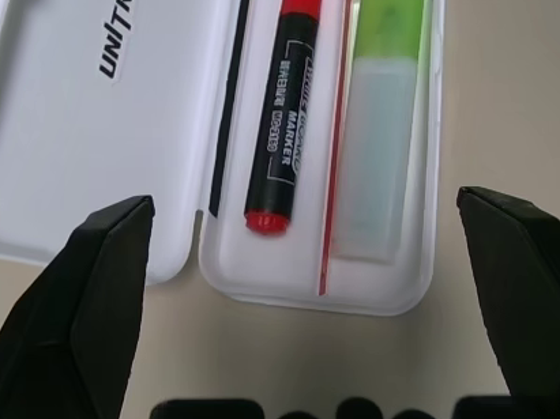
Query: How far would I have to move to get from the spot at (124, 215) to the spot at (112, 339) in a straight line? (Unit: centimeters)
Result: Best guess: 2.5 cm.
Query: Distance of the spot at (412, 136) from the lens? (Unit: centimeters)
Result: The spot at (412, 136) sits about 20.6 cm away.
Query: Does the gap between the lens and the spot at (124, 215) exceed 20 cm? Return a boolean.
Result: False
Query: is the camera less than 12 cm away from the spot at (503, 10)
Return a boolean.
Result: False
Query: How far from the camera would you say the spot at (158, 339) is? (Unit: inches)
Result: Somewhere near 8.4 in.
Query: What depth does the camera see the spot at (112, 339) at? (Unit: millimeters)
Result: Somewhere near 95 mm.
